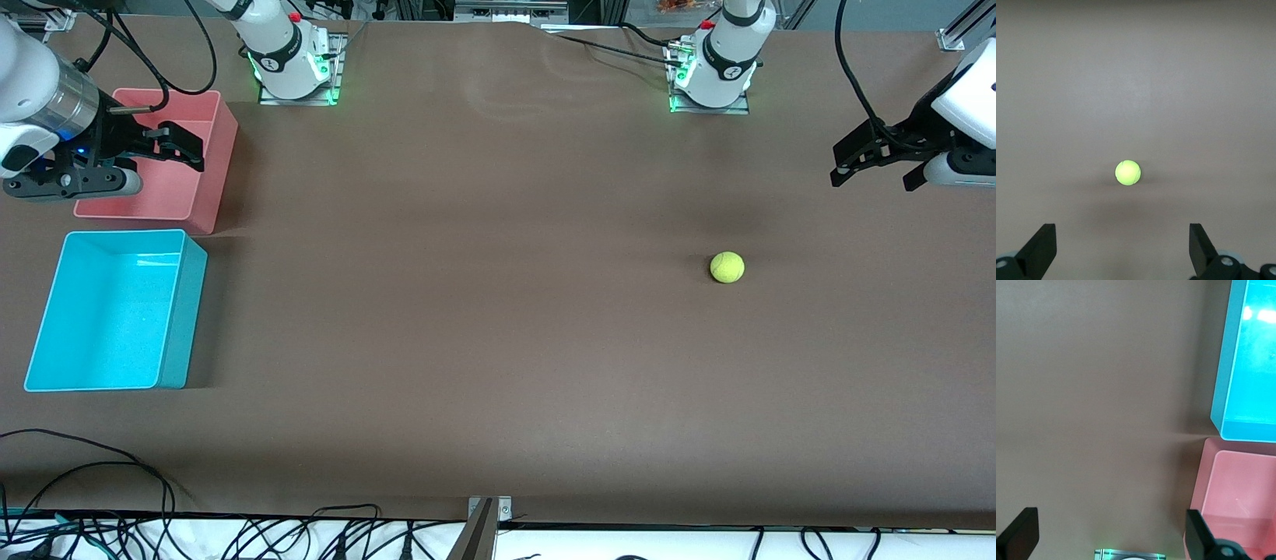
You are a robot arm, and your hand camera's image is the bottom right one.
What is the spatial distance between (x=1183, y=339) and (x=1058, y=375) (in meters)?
0.265

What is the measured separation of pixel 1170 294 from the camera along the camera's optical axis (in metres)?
0.478

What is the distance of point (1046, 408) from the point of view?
0.531m

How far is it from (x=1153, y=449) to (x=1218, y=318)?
0.983 feet

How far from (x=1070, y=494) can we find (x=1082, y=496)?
1.10 inches

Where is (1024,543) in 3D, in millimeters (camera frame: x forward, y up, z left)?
(127, -64, 58)

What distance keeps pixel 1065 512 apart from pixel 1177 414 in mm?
359

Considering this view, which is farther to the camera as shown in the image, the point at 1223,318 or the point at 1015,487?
the point at 1015,487

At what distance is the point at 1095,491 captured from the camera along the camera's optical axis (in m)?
0.591

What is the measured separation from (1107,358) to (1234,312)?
0.248 m

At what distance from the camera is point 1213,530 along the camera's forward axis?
626 mm

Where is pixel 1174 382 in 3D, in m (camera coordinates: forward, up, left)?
(0.525, 0.077, -0.080)

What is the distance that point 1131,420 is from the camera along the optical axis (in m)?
0.545

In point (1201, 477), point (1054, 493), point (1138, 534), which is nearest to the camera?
point (1201, 477)

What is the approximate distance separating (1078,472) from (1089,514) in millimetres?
115

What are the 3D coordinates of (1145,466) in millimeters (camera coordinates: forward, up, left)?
(577, -108, -23)

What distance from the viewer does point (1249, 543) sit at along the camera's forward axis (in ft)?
2.107

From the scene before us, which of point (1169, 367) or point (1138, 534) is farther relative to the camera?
point (1138, 534)

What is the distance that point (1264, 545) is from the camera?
2.078ft

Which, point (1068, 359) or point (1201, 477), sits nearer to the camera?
point (1068, 359)

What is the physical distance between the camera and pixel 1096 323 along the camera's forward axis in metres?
0.487

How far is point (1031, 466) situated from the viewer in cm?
56.8

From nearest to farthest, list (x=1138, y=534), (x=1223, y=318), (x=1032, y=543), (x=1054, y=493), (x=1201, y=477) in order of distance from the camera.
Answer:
1. (x=1032, y=543)
2. (x=1223, y=318)
3. (x=1201, y=477)
4. (x=1054, y=493)
5. (x=1138, y=534)
